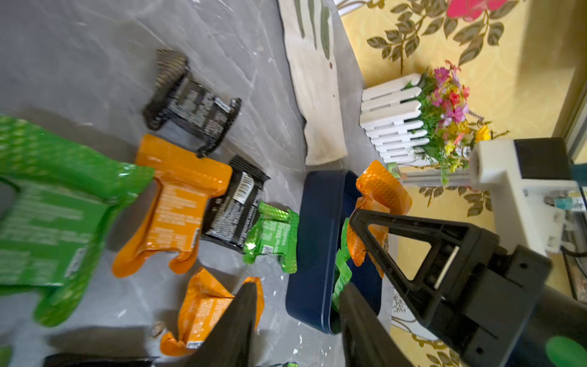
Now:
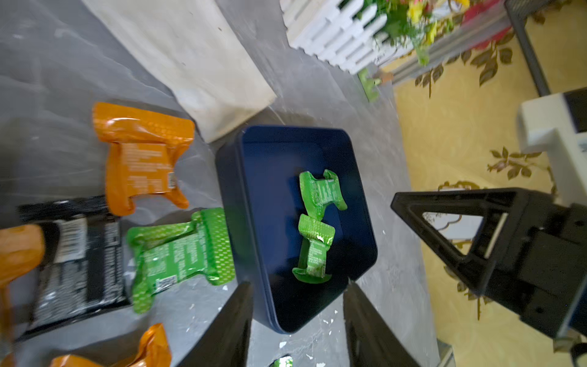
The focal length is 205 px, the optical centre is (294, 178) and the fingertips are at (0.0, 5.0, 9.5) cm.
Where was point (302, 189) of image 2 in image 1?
[343, 230]
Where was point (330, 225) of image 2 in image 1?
[350, 269]
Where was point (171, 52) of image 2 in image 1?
[312, 98]
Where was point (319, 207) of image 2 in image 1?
[347, 251]
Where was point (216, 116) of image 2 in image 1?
[318, 150]
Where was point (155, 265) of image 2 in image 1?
[267, 233]
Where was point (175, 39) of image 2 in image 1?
[315, 92]
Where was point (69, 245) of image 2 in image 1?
[242, 191]
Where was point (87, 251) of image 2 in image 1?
[246, 200]
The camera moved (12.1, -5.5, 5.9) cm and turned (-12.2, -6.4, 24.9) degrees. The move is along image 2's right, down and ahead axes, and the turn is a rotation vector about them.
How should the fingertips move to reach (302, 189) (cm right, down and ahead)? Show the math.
In image 1: (343, 230)
Lens distortion: small
With the camera's turn undone = (343, 230) rotated by (12.2, 6.4, -24.9) degrees = (375, 157)
Disparity in x = 375 − 302 = 73 px
Pixels from centre = 375 − 294 = 81 px
Depth = (focal length × move right − pixels from centre × move ahead) ÷ disparity = (205 × 12.1 − 81 × 5.9) ÷ 73 = (2480.5 − 477.9) ÷ 73 = 2002.6 ÷ 73 = 27.4 cm
Right of the camera = (x − centre x) × depth ÷ focal length = (302 − 294) × 27.4 ÷ 205 = 1.1 cm
Down from the camera = (y − centre y) × depth ÷ focal length = (189 − 178) × 27.4 ÷ 205 = 1.5 cm
Offset = (right, down, depth) − fingertips = (1.1, 1.5, 27.4) − (0.0, 5.0, 9.5) = (1.1, -3.5, 17.9) cm
Between the fingers? no
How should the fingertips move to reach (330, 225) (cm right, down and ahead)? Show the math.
In image 1: (350, 269)
Lens distortion: small
With the camera's turn undone = (350, 269) rotated by (12.2, 6.4, -24.9) degrees = (395, 189)
Disparity in x = 395 − 330 = 65 px
Pixels from centre = 395 − 294 = 101 px
Depth = (focal length × move right − pixels from centre × move ahead) ÷ disparity = (205 × 12.1 − 101 × 5.9) ÷ 65 = (2480.5 − 595.9) ÷ 65 = 1884.6 ÷ 65 = 29.0 cm
Right of the camera ≈ 5.0 cm
Down from the camera ≈ 6.3 cm
Offset = (right, down, depth) − fingertips = (5.0, 6.3, 29.0) − (0.0, 5.0, 9.5) = (5.0, 1.3, 19.5) cm
Between the fingers? no
